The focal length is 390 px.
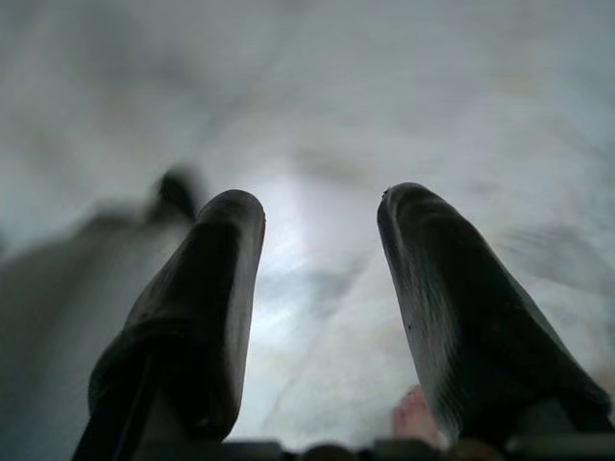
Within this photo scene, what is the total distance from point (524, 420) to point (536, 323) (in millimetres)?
17

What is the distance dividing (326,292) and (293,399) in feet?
0.769

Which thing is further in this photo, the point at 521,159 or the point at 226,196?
the point at 521,159

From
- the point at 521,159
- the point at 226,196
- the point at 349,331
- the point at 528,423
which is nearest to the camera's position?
the point at 528,423

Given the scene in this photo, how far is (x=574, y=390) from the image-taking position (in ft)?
0.202

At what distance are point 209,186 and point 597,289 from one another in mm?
906

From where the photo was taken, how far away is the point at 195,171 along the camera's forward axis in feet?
2.076

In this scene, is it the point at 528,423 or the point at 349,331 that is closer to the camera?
the point at 528,423

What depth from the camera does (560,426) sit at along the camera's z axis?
2.44 inches

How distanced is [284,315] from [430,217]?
2.131ft

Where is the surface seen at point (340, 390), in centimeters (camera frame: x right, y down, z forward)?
(7.2, 34.1, 76.8)

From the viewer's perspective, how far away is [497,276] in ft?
0.212

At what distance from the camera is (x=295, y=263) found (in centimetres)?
66.0

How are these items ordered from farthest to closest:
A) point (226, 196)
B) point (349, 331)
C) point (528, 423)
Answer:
point (349, 331) → point (226, 196) → point (528, 423)

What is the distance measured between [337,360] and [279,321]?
0.502 feet

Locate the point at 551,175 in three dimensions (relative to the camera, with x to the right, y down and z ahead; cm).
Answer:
(58.9, -10.6, 91.7)

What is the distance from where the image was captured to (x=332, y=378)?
76.0cm

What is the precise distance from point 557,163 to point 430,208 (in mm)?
1028

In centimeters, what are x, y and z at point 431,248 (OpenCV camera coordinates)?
(2.2, 0.5, 6.8)

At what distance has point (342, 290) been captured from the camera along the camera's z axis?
0.704m

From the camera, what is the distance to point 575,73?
91.4 cm

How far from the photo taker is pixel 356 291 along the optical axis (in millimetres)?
709
